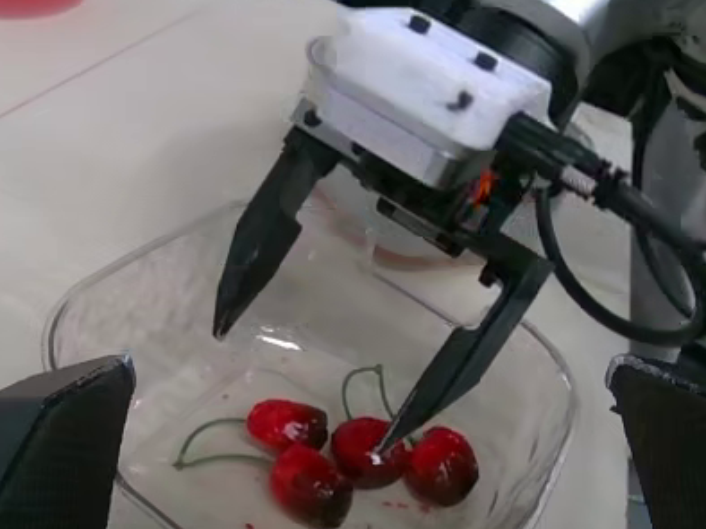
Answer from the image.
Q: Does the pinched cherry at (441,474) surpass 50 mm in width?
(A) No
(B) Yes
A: A
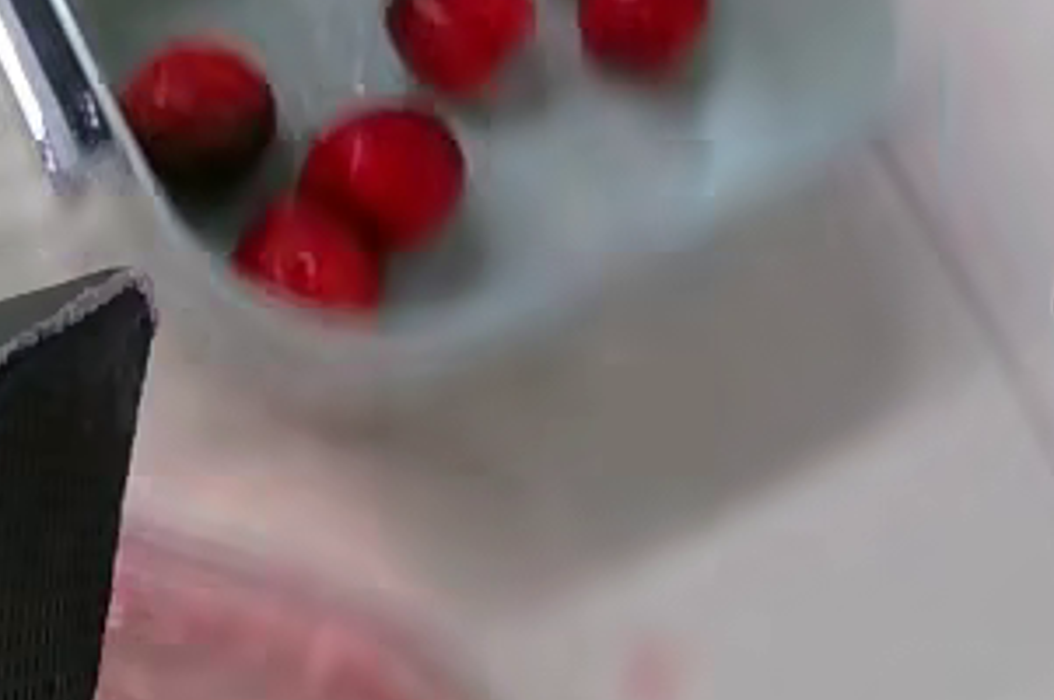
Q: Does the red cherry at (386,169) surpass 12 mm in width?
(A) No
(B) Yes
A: B
